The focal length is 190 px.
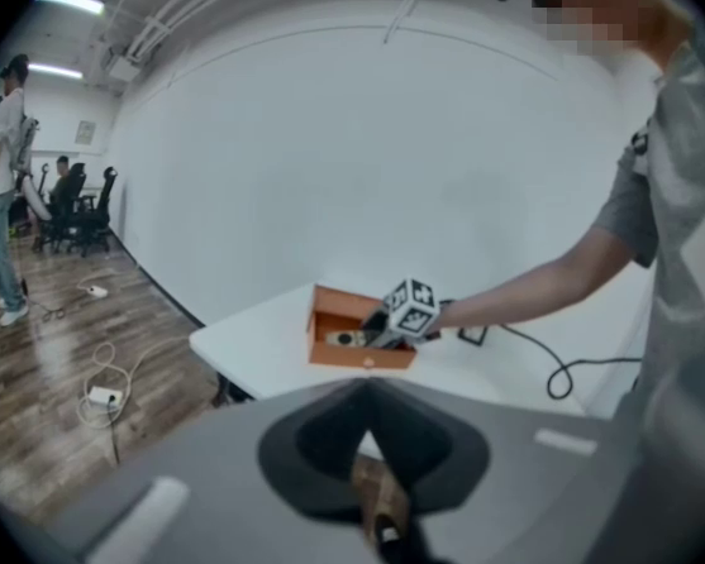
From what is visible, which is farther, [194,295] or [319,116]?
[194,295]

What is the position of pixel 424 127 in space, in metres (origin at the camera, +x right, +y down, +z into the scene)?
(0.284, -0.635, 0.621)

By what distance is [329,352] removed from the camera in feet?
1.174

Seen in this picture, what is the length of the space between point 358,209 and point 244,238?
674 millimetres

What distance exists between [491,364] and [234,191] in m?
1.500

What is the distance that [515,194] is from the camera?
0.556 metres

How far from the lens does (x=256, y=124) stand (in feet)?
2.794

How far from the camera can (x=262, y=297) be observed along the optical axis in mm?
1032

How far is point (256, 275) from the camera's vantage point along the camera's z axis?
1.015m

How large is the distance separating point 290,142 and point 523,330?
1.389 m

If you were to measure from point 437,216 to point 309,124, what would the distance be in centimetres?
74.8

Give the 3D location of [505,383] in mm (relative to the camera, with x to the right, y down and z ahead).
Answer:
(474, 321, 449)

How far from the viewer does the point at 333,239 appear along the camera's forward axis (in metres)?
0.834

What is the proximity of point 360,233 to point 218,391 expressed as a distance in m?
0.728

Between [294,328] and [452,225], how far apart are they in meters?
0.661

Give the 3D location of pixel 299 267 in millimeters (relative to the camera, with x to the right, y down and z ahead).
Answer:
(-259, -71, 917)

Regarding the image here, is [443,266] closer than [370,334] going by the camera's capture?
No

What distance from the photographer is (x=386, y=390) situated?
8.9 centimetres

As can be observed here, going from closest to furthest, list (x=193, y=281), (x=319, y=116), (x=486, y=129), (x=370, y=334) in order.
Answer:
(x=370, y=334)
(x=486, y=129)
(x=319, y=116)
(x=193, y=281)

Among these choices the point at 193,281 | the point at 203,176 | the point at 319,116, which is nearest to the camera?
the point at 319,116

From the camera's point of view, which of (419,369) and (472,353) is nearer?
(419,369)

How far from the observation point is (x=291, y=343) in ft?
1.326

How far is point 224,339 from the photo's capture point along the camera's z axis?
1.117 ft
